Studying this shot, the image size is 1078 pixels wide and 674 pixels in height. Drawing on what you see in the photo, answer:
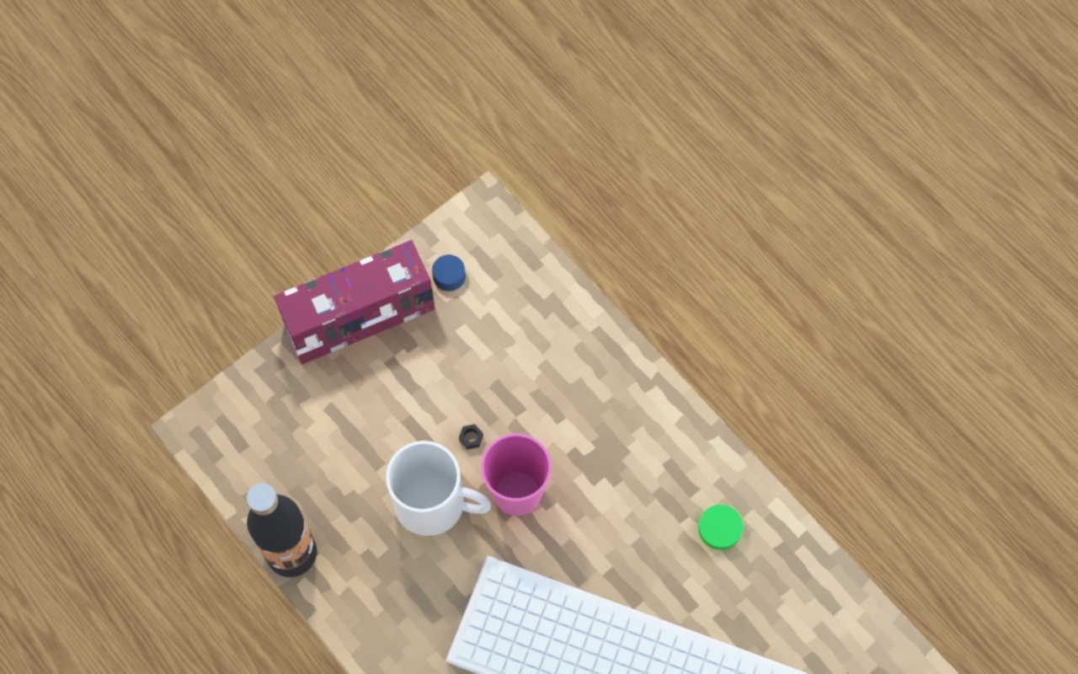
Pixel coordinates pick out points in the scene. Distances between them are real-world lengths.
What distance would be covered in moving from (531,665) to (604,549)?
0.533ft

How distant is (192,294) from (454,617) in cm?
107.5

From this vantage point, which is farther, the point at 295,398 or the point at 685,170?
the point at 685,170

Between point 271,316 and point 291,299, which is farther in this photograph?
point 271,316

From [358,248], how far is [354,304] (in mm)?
878

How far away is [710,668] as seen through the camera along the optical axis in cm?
196.6

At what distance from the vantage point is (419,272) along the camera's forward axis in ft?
6.765

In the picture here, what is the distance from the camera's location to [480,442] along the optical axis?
207.7 centimetres

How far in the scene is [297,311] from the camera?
2.044m

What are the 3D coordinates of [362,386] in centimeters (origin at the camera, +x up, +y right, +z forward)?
(-6.0, -21.4, 210.9)

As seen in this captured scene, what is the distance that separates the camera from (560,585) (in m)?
2.004

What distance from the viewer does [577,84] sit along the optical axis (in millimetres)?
3027

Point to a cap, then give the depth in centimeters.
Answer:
(720, 526), 202.8 centimeters

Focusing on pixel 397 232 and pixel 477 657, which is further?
pixel 397 232

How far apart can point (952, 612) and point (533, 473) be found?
0.946 m

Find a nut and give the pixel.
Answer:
(467, 430)

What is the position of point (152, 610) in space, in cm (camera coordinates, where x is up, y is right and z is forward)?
(-42.2, -59.7, 269.3)

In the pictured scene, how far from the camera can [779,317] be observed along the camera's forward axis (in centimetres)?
286.7

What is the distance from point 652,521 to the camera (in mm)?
2046
